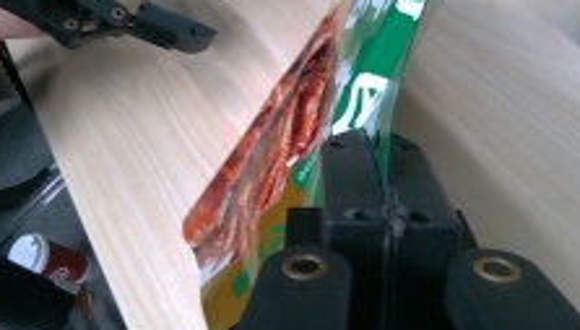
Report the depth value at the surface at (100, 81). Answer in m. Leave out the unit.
0.372
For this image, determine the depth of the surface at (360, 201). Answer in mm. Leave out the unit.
86
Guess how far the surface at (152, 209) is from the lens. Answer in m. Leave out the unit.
0.312
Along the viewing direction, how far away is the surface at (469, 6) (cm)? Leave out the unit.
25.5
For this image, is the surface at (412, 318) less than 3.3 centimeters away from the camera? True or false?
false
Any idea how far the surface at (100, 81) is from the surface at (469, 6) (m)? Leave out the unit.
0.239
